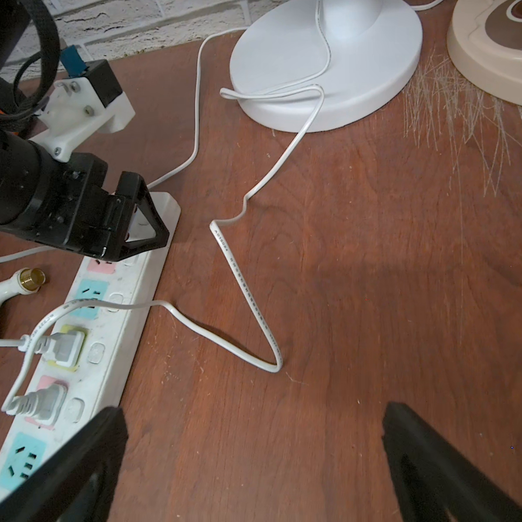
How much further along its pointing direction must the tool tip go to reach the level of the white power strip (cm)? Round it. Reply in plain English.
Answer:
The forward distance from the fingertips along the gripper's pointing direction to the white power strip is 17 centimeters.
Which way to the white power strip from the tool tip, left or right? Reply in plain English.
Answer:
With respect to the fingers, the white power strip is located on the left.
